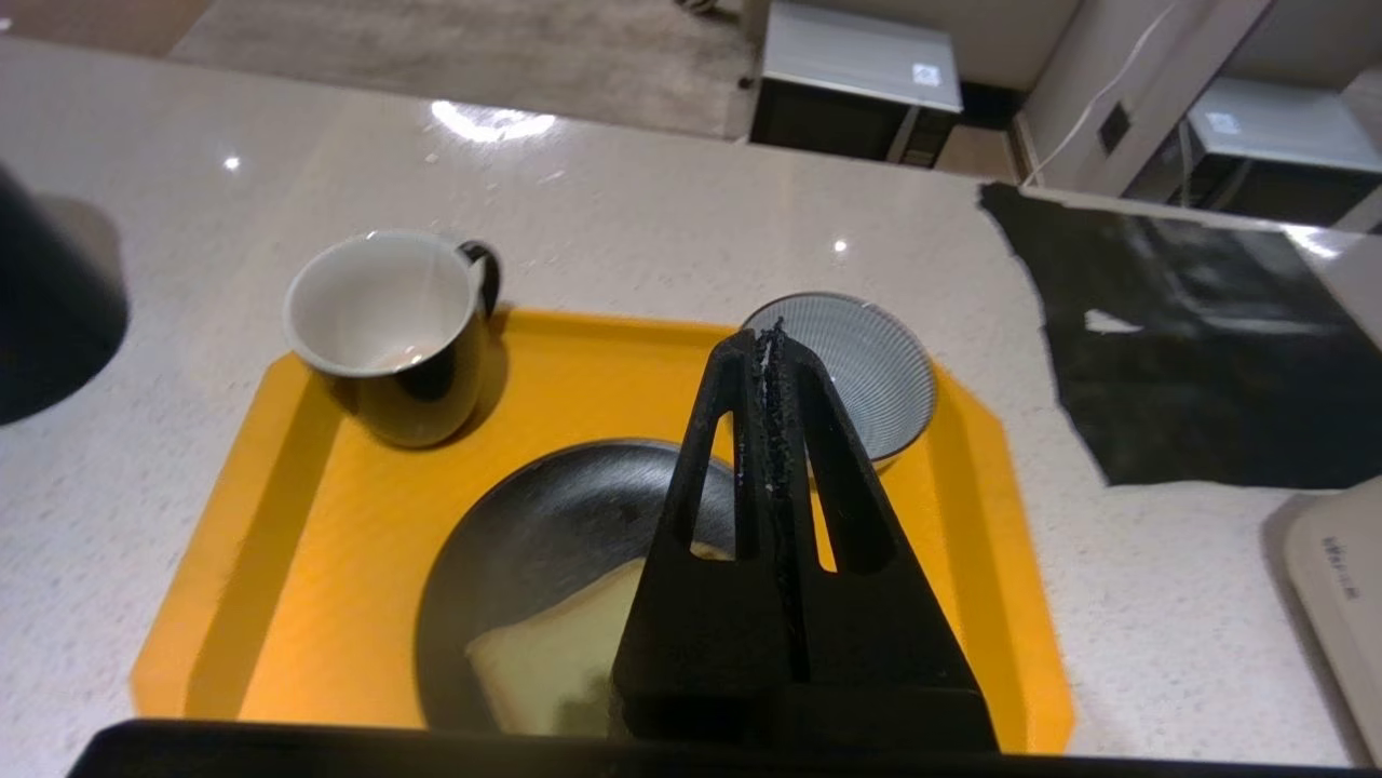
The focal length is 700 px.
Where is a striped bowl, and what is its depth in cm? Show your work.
Position in the image: (861, 341)
Endpoints: (793, 295), (923, 429)
Span in the image = sqrt((923 - 793)**2 + (429 - 295)**2) = 187 px
True span ~ 10.8 cm
Distance from the camera = focal length * true span / span in the image = 700 * 10.8 / 187 = 40.4 cm
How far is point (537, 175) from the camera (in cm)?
53.7
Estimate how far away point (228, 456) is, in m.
0.359
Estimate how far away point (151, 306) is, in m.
0.441
